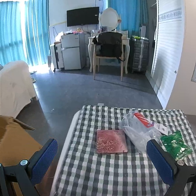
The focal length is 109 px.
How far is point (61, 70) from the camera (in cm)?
226.1
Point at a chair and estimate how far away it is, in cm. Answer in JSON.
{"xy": [107, 57], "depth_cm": 146.5}
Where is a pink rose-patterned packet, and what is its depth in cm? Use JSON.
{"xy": [111, 141], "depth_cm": 24.6}
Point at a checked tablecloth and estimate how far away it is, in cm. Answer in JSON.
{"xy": [106, 173], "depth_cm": 19.1}
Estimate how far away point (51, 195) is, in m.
0.144
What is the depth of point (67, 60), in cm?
205.1
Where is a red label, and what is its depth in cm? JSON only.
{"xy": [143, 119], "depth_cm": 22.9}
